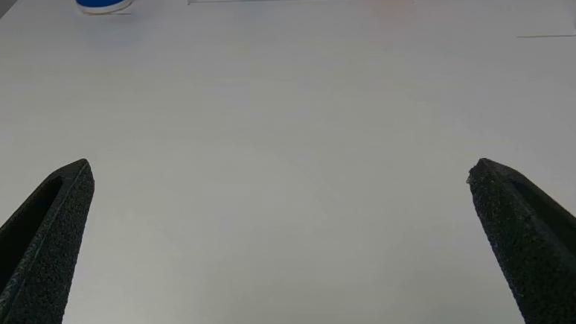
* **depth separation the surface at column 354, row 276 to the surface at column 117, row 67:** 0.161 metres.
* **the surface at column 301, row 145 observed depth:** 0.328 metres.
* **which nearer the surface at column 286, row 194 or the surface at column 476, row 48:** The surface at column 286, row 194.
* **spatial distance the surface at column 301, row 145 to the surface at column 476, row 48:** 0.207 metres.
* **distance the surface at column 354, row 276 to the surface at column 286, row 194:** 0.069 metres.
